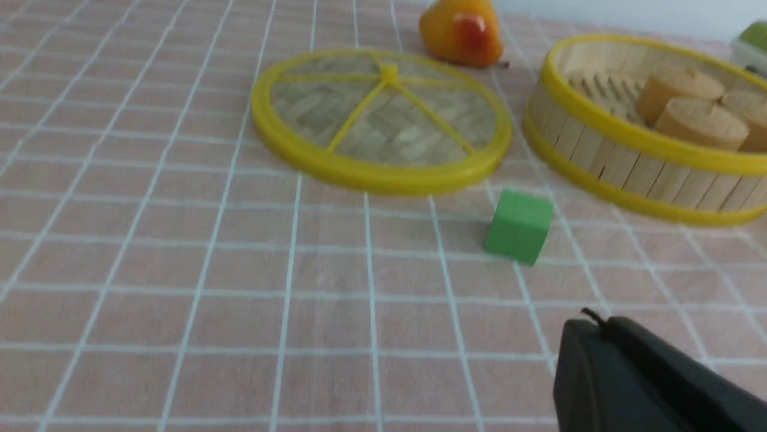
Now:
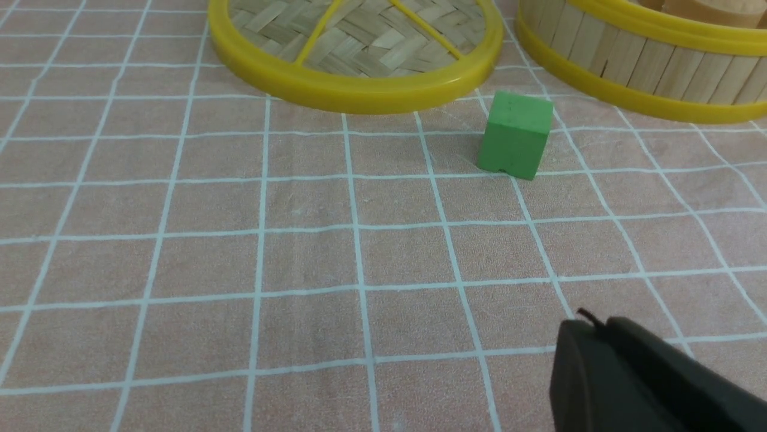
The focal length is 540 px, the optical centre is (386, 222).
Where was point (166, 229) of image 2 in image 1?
[204, 286]
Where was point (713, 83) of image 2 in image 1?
[699, 191]
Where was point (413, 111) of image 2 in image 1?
[428, 195]
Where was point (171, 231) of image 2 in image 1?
[208, 289]
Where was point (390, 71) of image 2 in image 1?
[410, 162]
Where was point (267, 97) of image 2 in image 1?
[299, 175]
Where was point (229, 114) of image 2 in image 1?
[265, 187]
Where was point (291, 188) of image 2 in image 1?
[316, 257]
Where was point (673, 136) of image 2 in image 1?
[662, 236]
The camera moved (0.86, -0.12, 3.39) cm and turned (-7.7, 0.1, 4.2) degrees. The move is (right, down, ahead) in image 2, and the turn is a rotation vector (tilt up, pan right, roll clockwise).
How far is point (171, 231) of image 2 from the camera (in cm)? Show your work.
Same point in image 1: (208, 289)
Lens distortion: small
Corrected for the turn = (208, 289) rotated by (7.7, -0.1, -4.2) degrees = (211, 229)
Parallax in x = 211 − 171 = 40 px
Pixels from centre = 211 − 386 = -175 px
Depth = (focal length × move right − pixels from centre × move ahead) ÷ parallax = (540 × 0.86 − (-175) × 3.39) ÷ 40 = (464.4 − (-593.25)) ÷ 40 = 1057.65 ÷ 40 = 26.4 cm
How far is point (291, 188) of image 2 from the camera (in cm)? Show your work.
Same point in image 1: (316, 257)
Lens distortion: small
Corrected for the turn = (316, 257) rotated by (7.7, -0.1, -4.2) degrees = (315, 189)
Parallax in x = 315 − 291 = 24 px
Pixels from centre = 315 − 386 = -71 px
Depth = (focal length × move right − pixels from centre × move ahead) ÷ parallax = (540 × 0.86 − (-71) × 3.39) ÷ 24 = (464.4 − (-240.69)) ÷ 24 = 705.09 ÷ 24 = 29.4 cm
